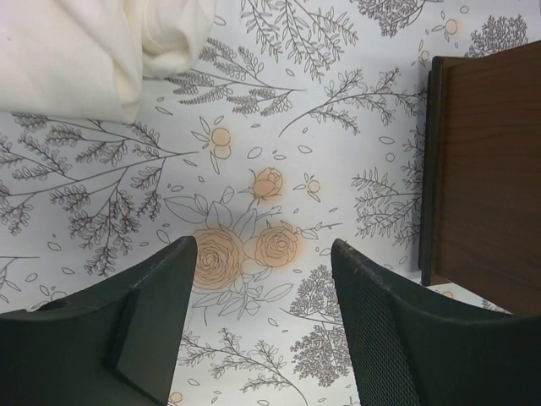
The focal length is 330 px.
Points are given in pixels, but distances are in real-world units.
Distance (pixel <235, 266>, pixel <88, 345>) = 14.2 centimeters.
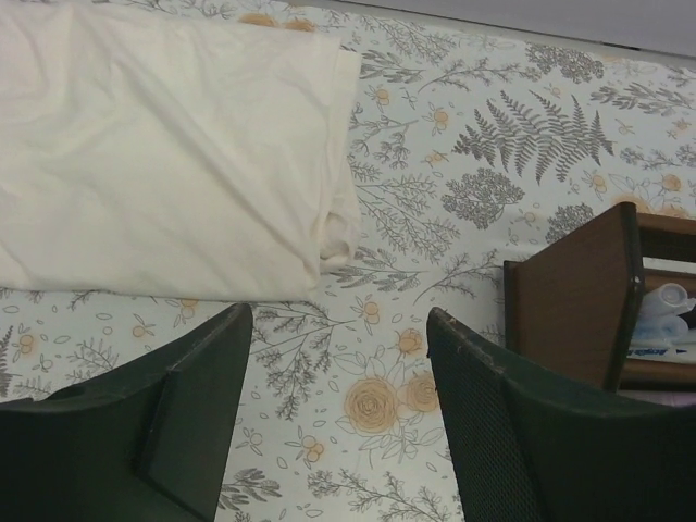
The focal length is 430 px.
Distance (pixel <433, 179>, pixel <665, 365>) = 21.4 centimeters.
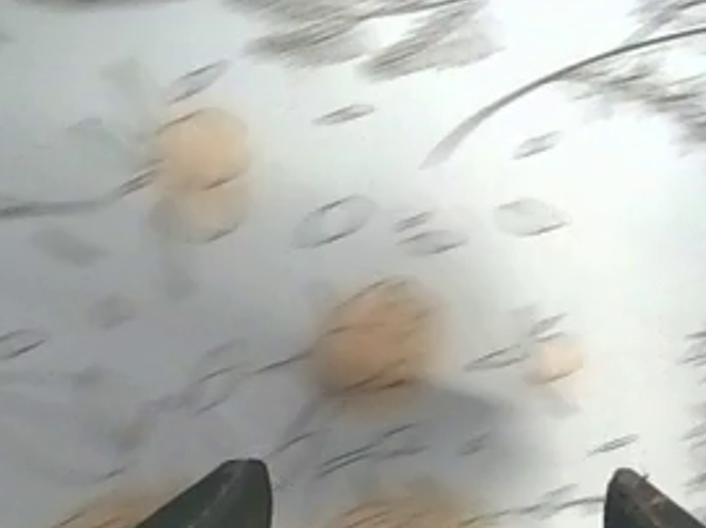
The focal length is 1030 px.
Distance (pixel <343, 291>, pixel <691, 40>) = 6.7 centimeters.
